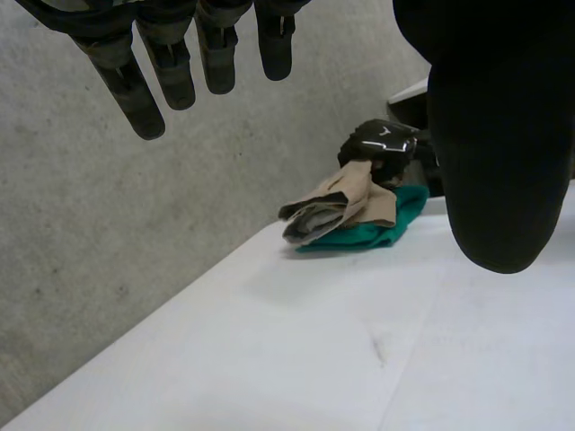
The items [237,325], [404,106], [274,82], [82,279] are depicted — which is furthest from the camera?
[404,106]

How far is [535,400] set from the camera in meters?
0.260

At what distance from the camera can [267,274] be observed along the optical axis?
666mm

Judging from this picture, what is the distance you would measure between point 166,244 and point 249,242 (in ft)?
0.715

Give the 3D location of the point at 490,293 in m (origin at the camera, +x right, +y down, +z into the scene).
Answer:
(0.224, 0.083, 0.387)

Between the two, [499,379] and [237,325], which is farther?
[237,325]

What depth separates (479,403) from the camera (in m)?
0.274

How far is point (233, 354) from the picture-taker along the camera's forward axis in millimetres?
462

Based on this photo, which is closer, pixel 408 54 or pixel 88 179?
pixel 88 179

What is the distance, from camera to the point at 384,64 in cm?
167.8

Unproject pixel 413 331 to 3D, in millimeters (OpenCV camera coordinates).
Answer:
(134, 122, 377)

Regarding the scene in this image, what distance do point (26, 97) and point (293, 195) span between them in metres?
0.687

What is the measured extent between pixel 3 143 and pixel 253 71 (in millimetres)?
647

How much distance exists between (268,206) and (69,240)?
50.9cm

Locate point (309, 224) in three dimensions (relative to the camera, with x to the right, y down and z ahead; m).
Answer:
(0.038, 0.010, 0.640)

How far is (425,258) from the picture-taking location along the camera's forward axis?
19.83 inches

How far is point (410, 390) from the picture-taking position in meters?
0.311

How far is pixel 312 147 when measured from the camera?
118.0 centimetres

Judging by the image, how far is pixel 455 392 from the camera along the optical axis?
291mm

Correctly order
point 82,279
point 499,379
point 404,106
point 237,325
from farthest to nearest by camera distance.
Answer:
point 404,106, point 82,279, point 237,325, point 499,379

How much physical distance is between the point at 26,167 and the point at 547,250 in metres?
0.773

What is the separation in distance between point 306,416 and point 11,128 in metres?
0.626

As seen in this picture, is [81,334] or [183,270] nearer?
[81,334]
